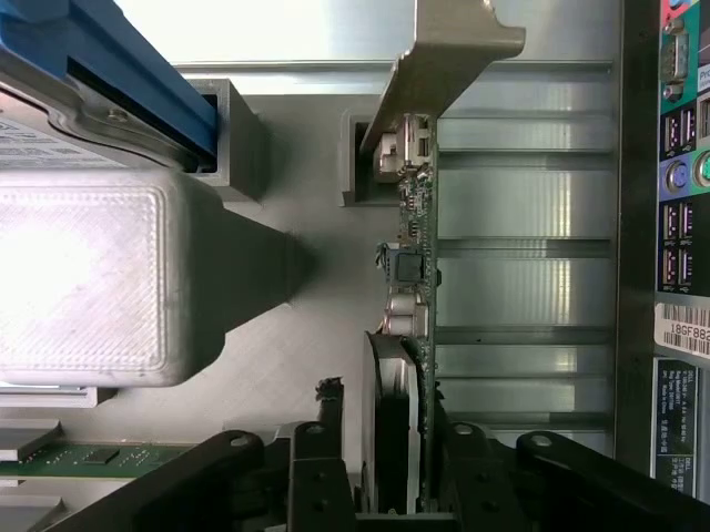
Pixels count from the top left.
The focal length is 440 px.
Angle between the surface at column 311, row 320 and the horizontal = 0 degrees
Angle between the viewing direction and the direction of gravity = 2 degrees
